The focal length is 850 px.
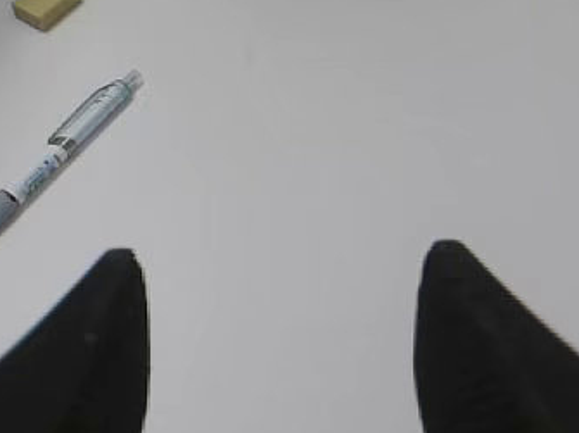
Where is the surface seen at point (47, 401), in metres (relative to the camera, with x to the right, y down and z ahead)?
(-0.023, 0.017, 0.083)

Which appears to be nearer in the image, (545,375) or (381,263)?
(545,375)

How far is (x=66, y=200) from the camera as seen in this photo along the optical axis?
395mm

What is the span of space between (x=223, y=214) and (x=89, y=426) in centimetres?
30.3

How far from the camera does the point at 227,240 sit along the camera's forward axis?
0.39 meters

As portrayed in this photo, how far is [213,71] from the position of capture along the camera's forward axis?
0.44 meters

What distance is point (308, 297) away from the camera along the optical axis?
373mm

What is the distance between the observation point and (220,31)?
0.46 m

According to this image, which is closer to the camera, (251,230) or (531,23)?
(251,230)

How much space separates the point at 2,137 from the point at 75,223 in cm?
6.4

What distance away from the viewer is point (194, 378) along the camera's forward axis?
0.35m

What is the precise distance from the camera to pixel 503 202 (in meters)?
0.40

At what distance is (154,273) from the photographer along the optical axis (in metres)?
0.38

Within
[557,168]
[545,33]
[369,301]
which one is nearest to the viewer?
[369,301]

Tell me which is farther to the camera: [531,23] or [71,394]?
[531,23]

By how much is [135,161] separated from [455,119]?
16.2 centimetres

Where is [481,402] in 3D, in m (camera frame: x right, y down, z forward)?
(0.021, 0.020, 0.093)

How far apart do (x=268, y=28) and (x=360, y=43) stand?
5.1cm

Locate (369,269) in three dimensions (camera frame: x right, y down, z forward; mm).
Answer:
(35, 24, 381)

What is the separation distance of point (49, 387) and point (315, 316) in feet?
0.94

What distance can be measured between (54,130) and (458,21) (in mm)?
226

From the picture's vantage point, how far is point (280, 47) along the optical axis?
452 mm

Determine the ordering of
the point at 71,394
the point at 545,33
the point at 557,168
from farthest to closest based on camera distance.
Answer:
the point at 545,33, the point at 557,168, the point at 71,394
